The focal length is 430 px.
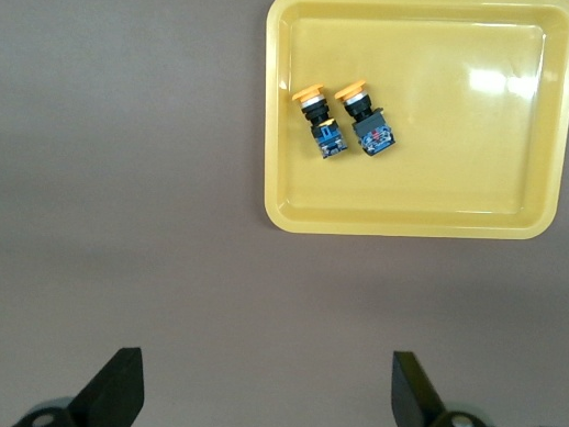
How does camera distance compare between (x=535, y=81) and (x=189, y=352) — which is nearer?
(x=535, y=81)

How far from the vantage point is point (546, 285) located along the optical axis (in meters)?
0.51

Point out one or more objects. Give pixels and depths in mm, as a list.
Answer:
- yellow tray (423, 221): 489 mm

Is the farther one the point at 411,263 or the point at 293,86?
the point at 411,263

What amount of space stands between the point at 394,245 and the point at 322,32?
263 mm

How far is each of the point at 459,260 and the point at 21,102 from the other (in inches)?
21.98

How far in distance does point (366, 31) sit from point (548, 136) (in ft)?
0.78

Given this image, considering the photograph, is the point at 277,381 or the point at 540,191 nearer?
the point at 540,191

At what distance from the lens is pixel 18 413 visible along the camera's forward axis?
0.60 metres

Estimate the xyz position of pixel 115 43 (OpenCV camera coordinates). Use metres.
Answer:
(-0.192, -0.195, 0.486)

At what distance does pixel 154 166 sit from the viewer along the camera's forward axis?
0.51 meters

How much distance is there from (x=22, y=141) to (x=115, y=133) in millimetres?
115

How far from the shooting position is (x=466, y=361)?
1.775 feet

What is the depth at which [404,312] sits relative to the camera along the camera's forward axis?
0.53 metres

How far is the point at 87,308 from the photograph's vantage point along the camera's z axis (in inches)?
21.96

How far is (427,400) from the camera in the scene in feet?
0.38

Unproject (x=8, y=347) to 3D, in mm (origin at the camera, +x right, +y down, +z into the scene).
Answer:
(-367, 178, 577)

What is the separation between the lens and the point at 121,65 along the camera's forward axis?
1.610 feet
